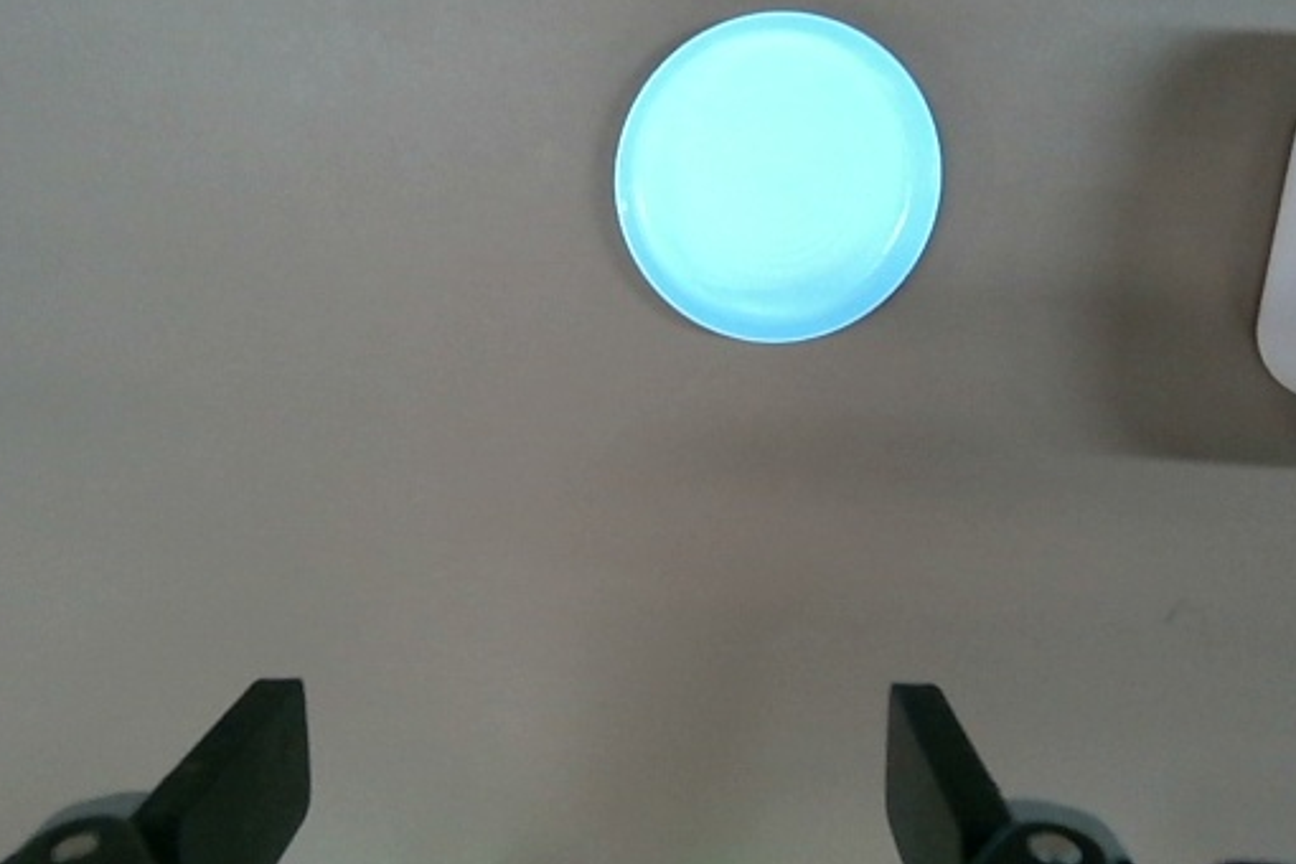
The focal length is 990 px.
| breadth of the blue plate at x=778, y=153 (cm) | 18.4 |
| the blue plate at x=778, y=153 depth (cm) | 56.8 |
